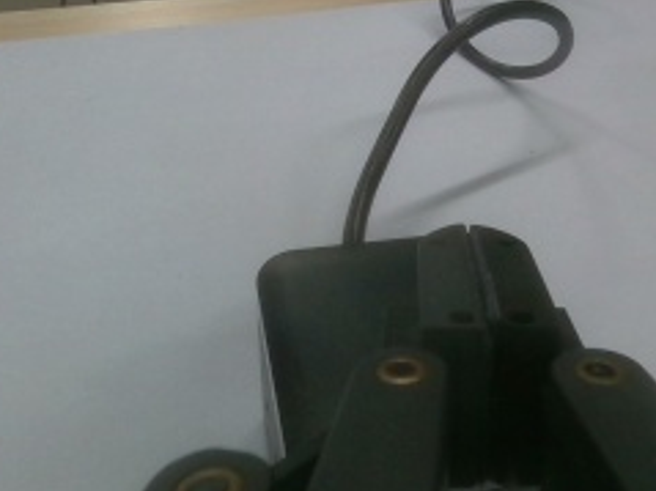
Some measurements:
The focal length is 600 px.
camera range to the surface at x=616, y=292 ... 21.2 centimetres.
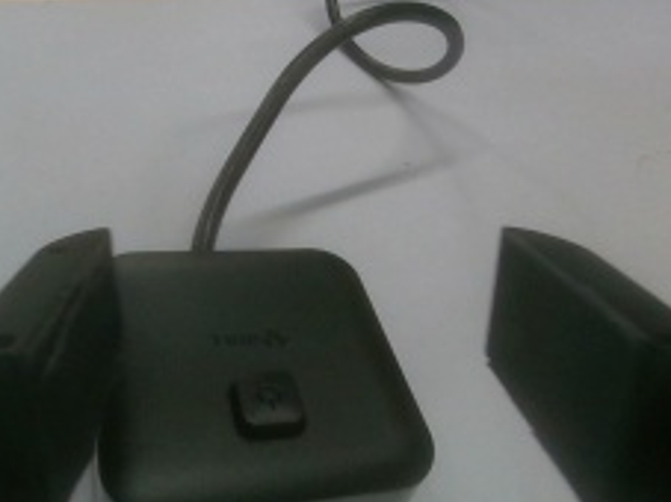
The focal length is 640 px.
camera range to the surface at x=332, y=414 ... 11.9 centimetres.
